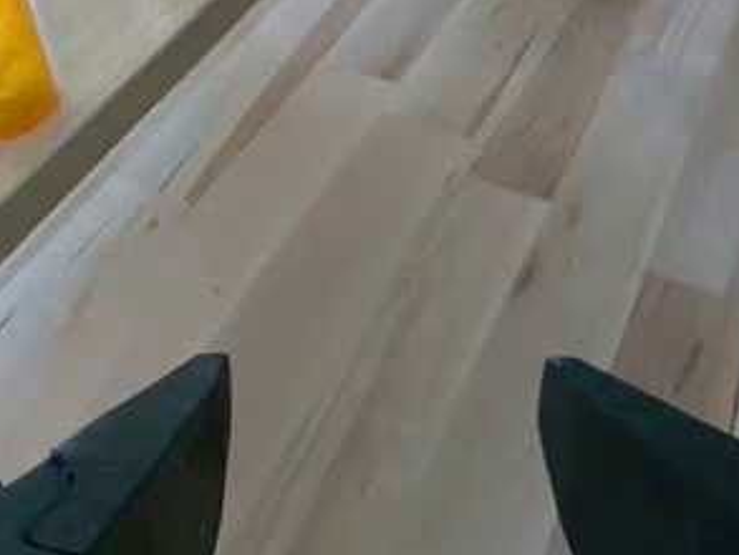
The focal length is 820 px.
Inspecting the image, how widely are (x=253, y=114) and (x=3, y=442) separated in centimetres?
18.8

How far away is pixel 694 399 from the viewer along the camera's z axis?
29.3 cm

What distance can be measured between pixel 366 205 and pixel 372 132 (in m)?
0.05

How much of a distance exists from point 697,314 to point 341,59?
211 mm

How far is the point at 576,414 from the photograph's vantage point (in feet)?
0.31

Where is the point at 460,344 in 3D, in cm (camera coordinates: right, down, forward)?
(3.3, 2.5, 30.7)

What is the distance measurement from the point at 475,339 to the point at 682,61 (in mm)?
205

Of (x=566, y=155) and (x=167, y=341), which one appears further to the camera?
(x=566, y=155)

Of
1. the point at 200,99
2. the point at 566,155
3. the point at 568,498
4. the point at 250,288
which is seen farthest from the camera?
the point at 200,99

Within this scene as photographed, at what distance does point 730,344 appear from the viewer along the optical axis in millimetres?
308

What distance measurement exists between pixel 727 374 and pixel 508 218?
0.339 ft

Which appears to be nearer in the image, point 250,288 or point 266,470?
point 266,470

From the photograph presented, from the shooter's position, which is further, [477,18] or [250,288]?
[477,18]

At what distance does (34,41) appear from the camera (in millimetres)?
157

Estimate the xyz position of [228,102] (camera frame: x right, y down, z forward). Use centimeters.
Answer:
(-6.9, -8.6, 39.3)

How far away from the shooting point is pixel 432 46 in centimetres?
42.1

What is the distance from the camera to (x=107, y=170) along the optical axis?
0.36 meters

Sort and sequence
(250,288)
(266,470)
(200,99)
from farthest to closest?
(200,99) → (250,288) → (266,470)

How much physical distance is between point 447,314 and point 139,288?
122mm

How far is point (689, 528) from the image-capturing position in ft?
0.25

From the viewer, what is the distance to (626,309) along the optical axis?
0.32 m

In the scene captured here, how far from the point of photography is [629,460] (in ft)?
0.28

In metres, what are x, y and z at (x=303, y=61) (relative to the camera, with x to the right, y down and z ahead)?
(-0.034, -0.110, 0.414)
